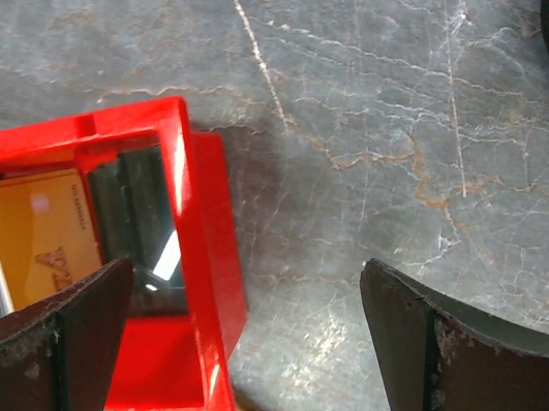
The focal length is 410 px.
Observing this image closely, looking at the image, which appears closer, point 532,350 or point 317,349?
point 532,350

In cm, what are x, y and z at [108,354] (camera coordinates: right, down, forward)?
(-5.2, 4.6, 12.1)

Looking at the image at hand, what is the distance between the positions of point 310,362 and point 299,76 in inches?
5.92

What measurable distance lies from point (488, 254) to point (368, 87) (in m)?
0.099

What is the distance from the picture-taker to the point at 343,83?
7.73 inches

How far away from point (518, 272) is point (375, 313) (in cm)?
10.5

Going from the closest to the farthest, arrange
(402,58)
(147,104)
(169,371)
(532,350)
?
(532,350) < (147,104) < (169,371) < (402,58)

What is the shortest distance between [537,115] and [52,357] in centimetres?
20.9

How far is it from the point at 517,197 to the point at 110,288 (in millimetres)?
182

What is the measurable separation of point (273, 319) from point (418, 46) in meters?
0.152

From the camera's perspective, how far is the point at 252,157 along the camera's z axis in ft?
0.680

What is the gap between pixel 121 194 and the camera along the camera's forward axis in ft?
0.696

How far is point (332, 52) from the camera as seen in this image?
19.5 cm

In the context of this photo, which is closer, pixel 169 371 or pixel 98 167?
pixel 169 371

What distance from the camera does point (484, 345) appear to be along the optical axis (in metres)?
0.075

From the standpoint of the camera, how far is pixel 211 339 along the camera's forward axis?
14.0 cm

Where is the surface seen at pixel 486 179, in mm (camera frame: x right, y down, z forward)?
(99, -12, 195)

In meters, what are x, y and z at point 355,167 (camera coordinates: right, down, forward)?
(0.039, -0.018, 0.202)

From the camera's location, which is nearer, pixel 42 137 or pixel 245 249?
pixel 42 137

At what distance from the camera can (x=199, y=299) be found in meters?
0.138

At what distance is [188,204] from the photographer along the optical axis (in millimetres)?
134

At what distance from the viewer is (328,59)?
196mm

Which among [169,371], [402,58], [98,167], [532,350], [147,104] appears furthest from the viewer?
[98,167]
